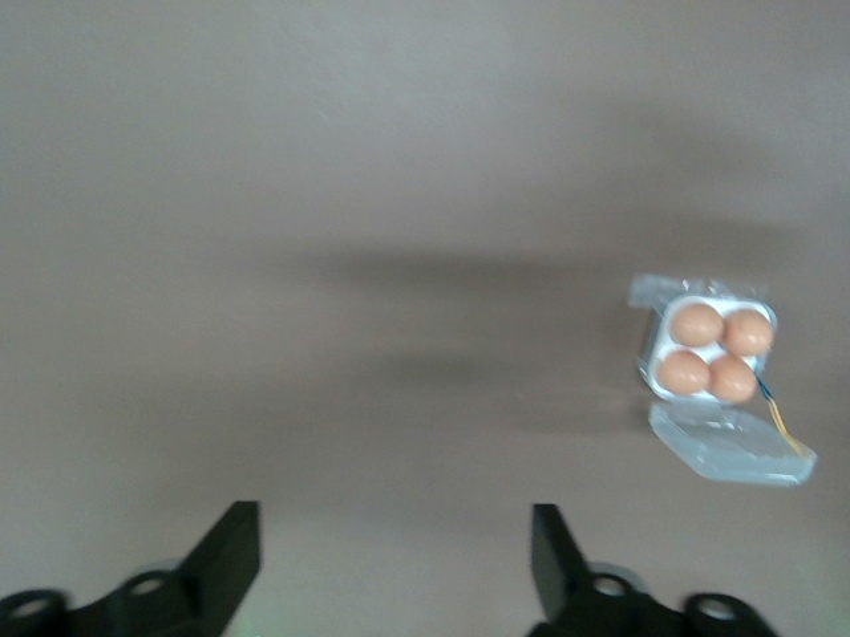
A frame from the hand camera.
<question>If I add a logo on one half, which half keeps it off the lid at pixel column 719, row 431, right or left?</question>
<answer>left</answer>
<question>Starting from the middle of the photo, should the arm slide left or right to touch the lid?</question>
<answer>right</answer>
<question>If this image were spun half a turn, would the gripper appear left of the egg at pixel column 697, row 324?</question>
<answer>no</answer>
